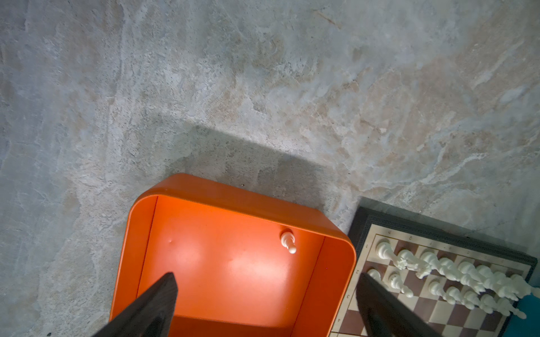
If the centre marker had to be moved to sit on the white pawn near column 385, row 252, should the marker go right or left?
=> Right
If the photo were mistakenly rotated 180 degrees and then flipped top-to-bottom, which side of centre would the white pawn be on, left or right?
=> Left
